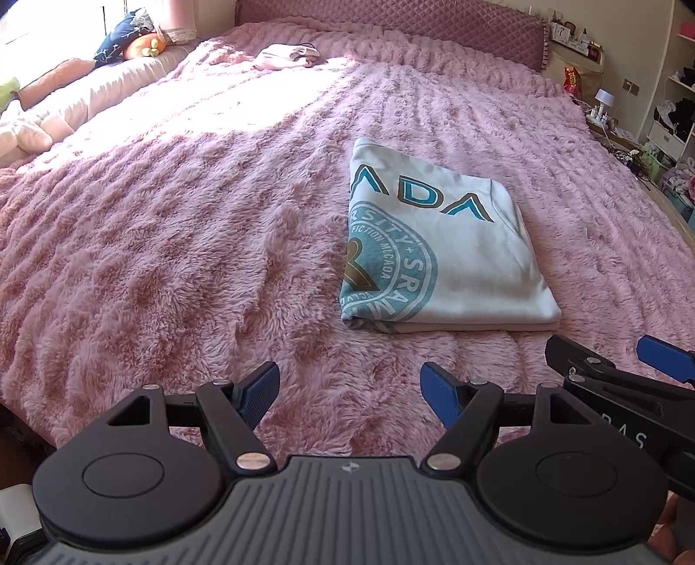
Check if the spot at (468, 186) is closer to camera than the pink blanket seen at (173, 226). no
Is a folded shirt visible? yes
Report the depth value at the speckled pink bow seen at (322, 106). speckled pink bow not found
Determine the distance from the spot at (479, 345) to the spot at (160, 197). about 46.4 cm
